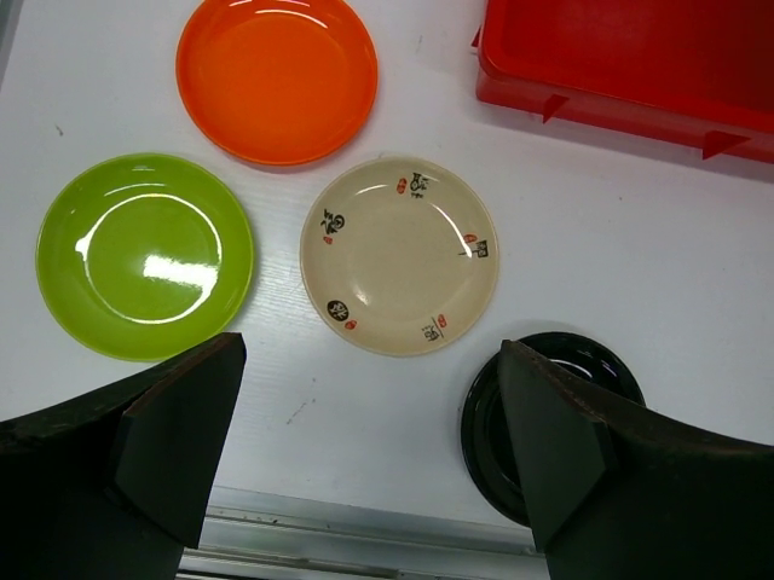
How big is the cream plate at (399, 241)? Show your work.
True span ≈ 15.0 cm
Edge pixels: (399, 157), (399, 354)
Apparent span = 354 - 157 = 197 px
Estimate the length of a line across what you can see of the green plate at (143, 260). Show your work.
True span ≈ 14.9 cm
Edge pixels: (46, 301), (242, 209)
Apparent span = √((242 - 46)² + (301 - 209)²) = 217 px
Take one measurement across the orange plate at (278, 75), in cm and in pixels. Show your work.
True span ≈ 14.7 cm
Edge pixels: (178, 82), (376, 82)
Apparent span = 376 - 178 = 198 px
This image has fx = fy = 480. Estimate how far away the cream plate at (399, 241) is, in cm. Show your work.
Depth = focal length · true span / apparent span = 480 · 15.0 / 197 = 36.5 cm
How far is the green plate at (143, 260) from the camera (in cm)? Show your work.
Depth = focal length · true span / apparent span = 480 · 14.9 / 217 = 33.0 cm
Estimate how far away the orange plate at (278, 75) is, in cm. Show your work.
Depth = focal length · true span / apparent span = 480 · 14.7 / 198 = 35.6 cm
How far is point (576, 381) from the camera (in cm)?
10.4
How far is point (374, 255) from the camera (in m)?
0.368
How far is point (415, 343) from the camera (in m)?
0.360
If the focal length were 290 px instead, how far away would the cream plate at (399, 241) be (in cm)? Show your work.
Depth = focal length · true span / apparent span = 290 · 15.0 / 197 = 22.1 cm
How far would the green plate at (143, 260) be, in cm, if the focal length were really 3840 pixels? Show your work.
Depth = focal length · true span / apparent span = 3840 · 14.9 / 217 = 263.7 cm
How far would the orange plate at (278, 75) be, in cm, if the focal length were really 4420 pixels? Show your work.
Depth = focal length · true span / apparent span = 4420 · 14.7 / 198 = 328.2 cm
